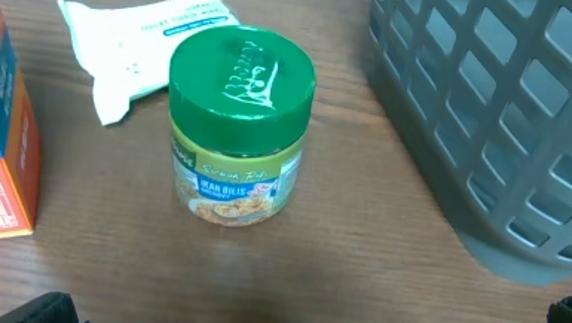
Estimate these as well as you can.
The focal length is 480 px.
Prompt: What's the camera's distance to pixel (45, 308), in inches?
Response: I'd say 3.5 in.

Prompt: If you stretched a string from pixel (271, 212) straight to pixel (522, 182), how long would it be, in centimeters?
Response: About 12.3 cm apart.

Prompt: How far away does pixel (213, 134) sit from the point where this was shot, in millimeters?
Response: Estimated at 206 mm.

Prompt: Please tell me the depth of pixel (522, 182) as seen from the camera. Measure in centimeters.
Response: Somewhere near 20.0 cm.

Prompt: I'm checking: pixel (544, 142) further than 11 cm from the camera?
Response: Yes

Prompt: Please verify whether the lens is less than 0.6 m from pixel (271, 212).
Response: Yes

